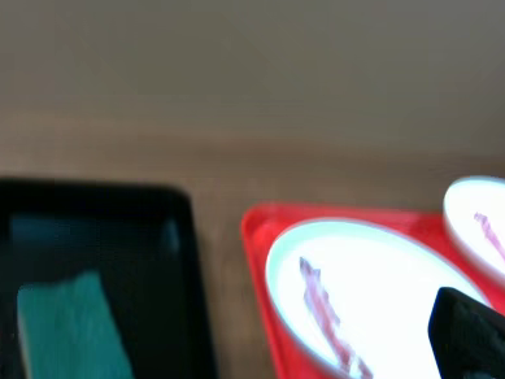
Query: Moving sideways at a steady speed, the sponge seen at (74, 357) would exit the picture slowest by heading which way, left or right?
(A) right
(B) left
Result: (A)
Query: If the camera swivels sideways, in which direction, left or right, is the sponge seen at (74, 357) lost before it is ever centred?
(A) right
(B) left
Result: (A)
